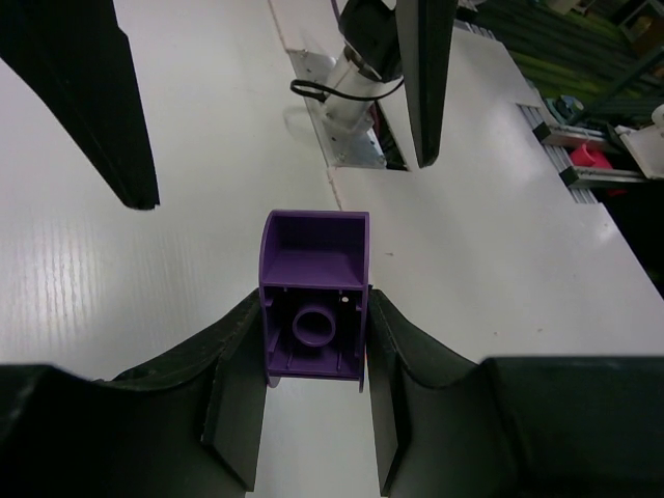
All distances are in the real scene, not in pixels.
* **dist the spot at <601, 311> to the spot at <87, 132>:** 68.2 centimetres
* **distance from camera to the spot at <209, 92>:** 46.2 centimetres
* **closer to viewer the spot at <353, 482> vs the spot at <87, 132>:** The spot at <87, 132>
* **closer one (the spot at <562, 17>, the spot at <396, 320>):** The spot at <396, 320>
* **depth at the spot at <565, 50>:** 385.7 centimetres
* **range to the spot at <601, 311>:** 59.8 centimetres
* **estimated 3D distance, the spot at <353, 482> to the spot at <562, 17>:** 549.3 centimetres
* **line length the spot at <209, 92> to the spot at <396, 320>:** 43.5 centimetres
